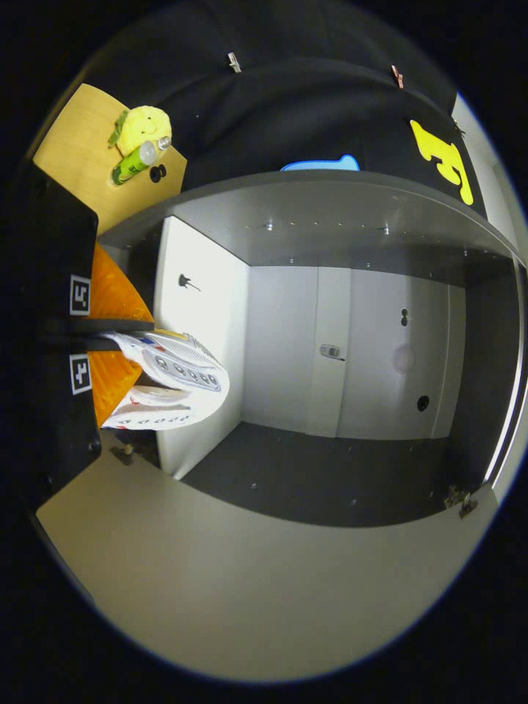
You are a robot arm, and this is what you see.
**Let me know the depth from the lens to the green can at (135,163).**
276 mm

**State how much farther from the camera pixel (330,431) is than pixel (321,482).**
163 mm

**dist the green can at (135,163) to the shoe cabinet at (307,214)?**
387 mm

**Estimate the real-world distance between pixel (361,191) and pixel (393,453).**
440 mm

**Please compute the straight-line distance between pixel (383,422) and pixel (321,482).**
233 mm

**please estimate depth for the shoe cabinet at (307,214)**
228 mm

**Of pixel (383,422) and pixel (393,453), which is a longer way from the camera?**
pixel (383,422)

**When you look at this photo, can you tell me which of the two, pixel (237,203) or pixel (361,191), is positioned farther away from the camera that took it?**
pixel (237,203)

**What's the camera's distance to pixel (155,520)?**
180 mm

